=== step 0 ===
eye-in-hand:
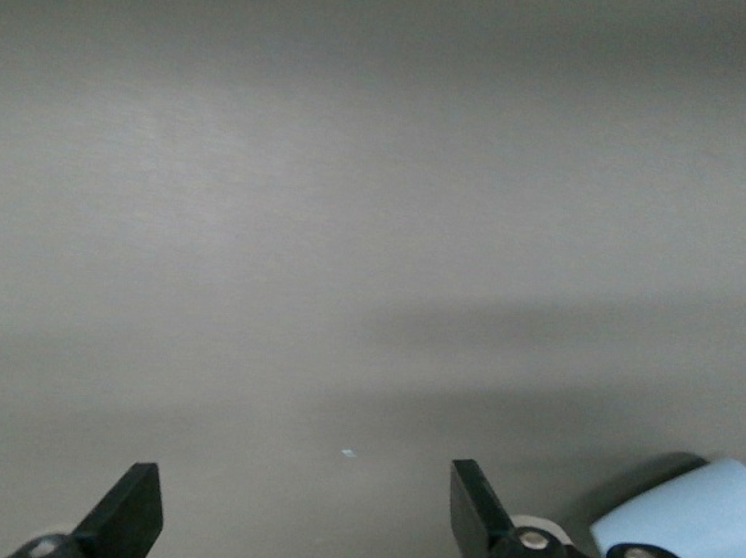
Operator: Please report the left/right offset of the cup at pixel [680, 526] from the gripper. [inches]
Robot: 9.3 in right
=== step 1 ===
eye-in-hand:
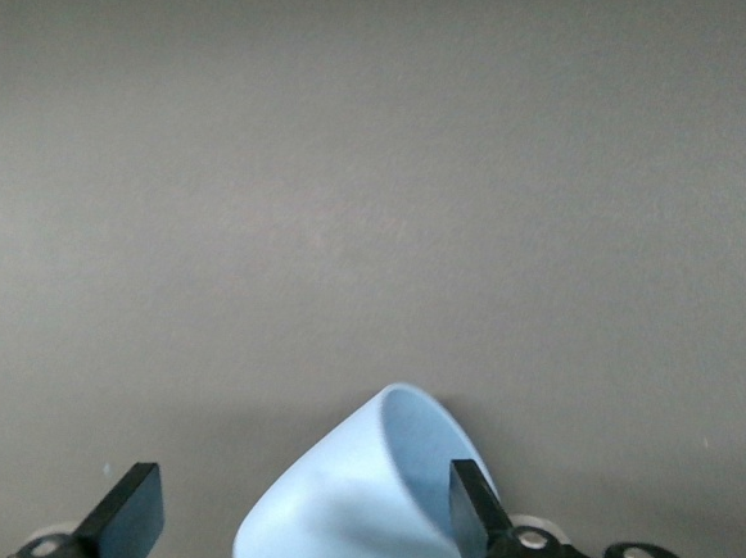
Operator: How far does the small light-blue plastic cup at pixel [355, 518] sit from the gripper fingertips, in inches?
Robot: 0.8 in
